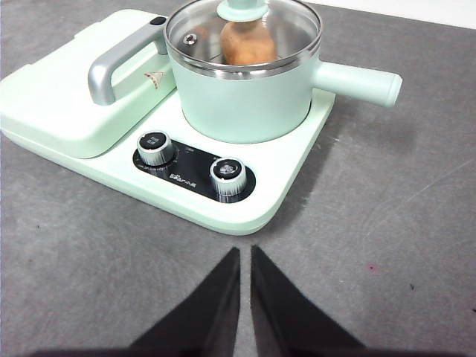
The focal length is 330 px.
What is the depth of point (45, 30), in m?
0.658
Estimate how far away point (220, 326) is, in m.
0.080
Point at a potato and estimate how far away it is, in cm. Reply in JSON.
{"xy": [247, 44], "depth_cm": 33.5}
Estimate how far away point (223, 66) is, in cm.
29.3
